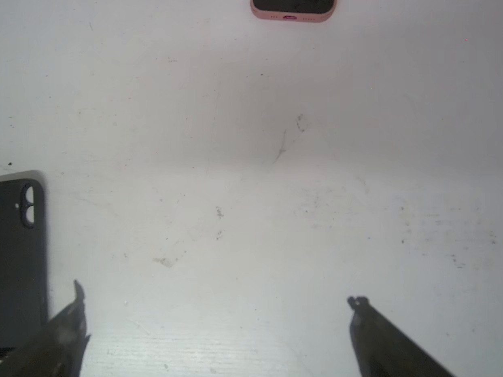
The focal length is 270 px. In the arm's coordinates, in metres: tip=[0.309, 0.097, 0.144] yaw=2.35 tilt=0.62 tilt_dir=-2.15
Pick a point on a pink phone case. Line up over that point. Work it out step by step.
Pink phone case: at (265, 14)
Going straight down, the gripper lands at: (239, 251)
Offset right in the image ≈ 0.026 m
Offset up in the image ≈ 0.196 m
Image right, in the arm's axes = (cos(yaw), sin(yaw)) = (cos(2.35), sin(2.35)) = (-0.703, 0.711)
Image up, in the arm's axes = (-sin(yaw), cos(yaw)) = (-0.711, -0.703)
Move = offset right · image right + offset up · image up = 0.026 · (-0.703, 0.711) + 0.196 · (-0.711, -0.703) = (-0.158, -0.119) m
New position = tip + move = (0.309, 0.097) + (-0.158, -0.119) = (0.151, -0.022) m
Distance to move = √((-0.158)² + (-0.119)²) = 0.198 m
Already lined up (within 0.02 m)? 0.198 ≥ 0.02, so no
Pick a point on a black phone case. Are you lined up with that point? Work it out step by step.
Black phone case: at (9, 314)
Going straight down, the gripper lands at: (239, 251)
Offset right in the image ≈ -0.214 m
Offset up in the image ≈ -0.059 m
Image right, in the arm's axes = (cos(yaw), sin(yaw)) = (cos(2.35), sin(2.35)) = (-0.703, 0.711)
Image up, in the arm's axes = (-sin(yaw), cos(yaw)) = (-0.711, -0.703)
Move = offset right · image right + offset up · image up = -0.214 · (-0.703, 0.711) + (-0.059) · (-0.711, -0.703) = (0.192, -0.111) m
New position = tip + move = (0.309, 0.097) + (0.192, -0.111) = (0.501, -0.014) m
Distance to move = √(0.192² + (-0.111)²) = 0.222 m
Lined up (within 0.02 m)? 0.222 ≥ 0.02, so no
